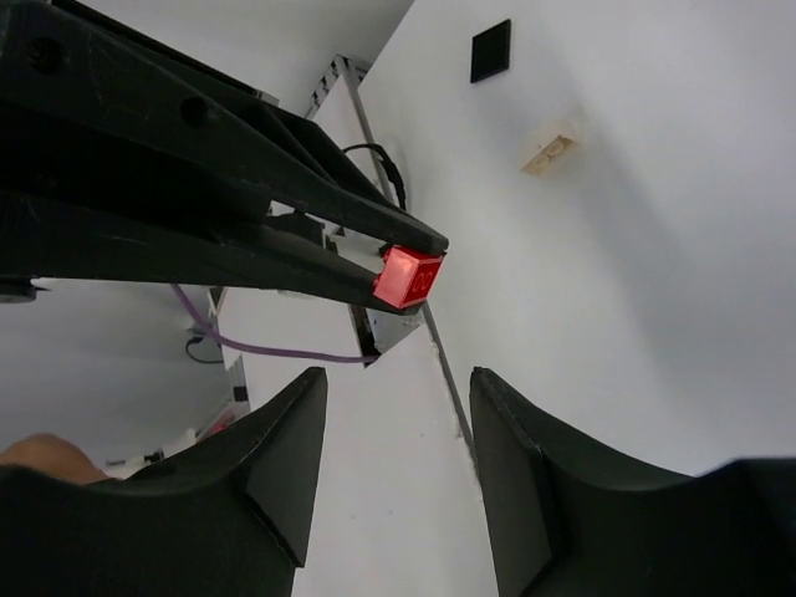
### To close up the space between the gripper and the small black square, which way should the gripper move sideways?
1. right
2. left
1

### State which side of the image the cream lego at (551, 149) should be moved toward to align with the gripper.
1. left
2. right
1

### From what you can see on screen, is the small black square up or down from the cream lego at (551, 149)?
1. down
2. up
2

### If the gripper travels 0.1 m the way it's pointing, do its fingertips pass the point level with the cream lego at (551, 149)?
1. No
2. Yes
1

